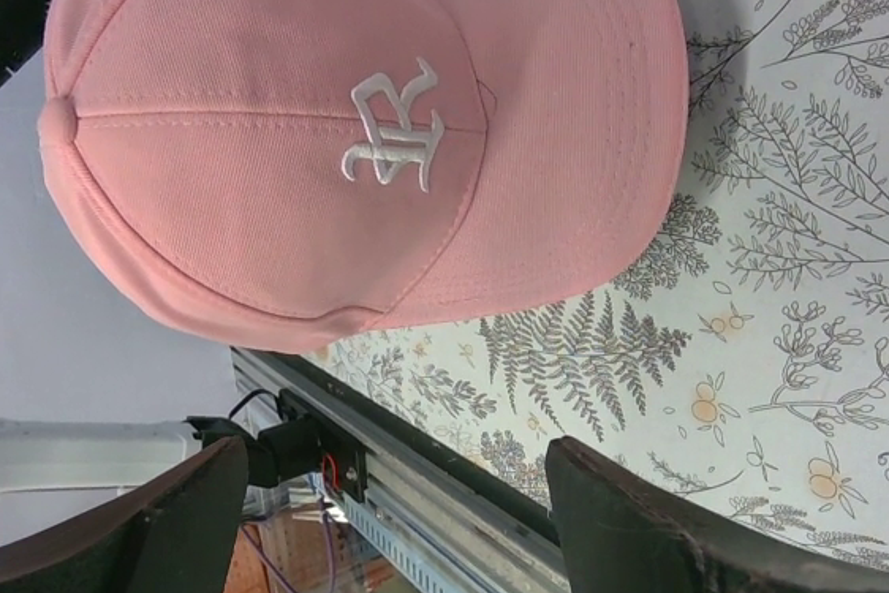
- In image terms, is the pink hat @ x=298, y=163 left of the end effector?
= yes
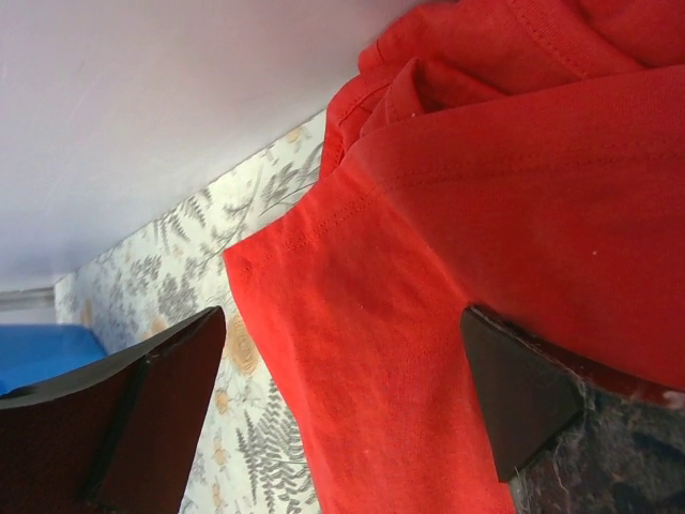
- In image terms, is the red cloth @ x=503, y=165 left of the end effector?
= no
